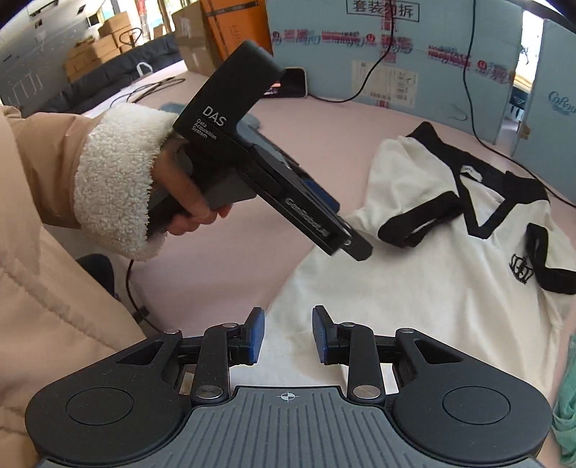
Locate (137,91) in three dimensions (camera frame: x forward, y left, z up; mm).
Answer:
(770, 572, 591)

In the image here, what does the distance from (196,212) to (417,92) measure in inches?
17.18

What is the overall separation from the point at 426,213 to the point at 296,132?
24.3 centimetres

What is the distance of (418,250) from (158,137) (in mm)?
253

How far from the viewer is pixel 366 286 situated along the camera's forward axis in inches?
9.26

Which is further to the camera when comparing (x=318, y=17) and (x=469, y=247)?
(x=318, y=17)

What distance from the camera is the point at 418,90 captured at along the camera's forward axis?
0.379 m

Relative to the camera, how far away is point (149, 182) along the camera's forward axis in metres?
0.166

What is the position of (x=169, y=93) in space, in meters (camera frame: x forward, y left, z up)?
(0.652, 0.357, 0.463)

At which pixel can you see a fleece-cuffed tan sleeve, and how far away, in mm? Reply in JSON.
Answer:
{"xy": [118, 179], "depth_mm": 156}

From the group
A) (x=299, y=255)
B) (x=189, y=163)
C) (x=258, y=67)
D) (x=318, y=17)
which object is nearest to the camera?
(x=258, y=67)

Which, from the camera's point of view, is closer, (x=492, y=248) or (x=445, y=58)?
(x=492, y=248)

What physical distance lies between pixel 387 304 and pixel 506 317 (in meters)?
0.130

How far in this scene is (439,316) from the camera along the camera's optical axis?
20.8cm

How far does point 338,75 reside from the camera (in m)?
0.441

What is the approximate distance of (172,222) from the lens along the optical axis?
196 millimetres

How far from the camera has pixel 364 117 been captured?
0.418 meters

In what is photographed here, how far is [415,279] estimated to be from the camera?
23.3cm
